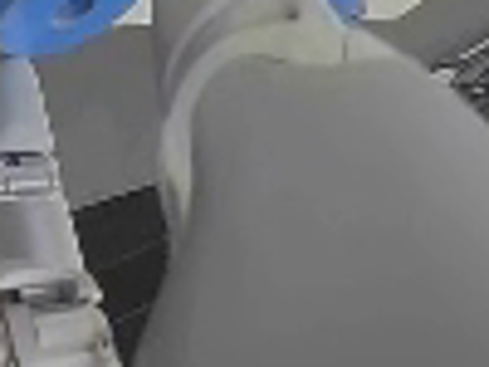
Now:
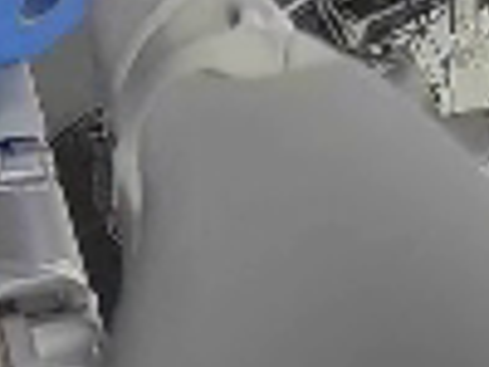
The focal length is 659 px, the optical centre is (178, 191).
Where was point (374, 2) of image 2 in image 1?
out of view
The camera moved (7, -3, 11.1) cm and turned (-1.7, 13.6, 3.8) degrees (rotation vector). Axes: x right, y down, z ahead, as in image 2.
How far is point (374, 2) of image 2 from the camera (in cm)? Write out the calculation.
Match in image 1: out of view, so can't triangulate
Depth by eye ≈ 69.0 cm
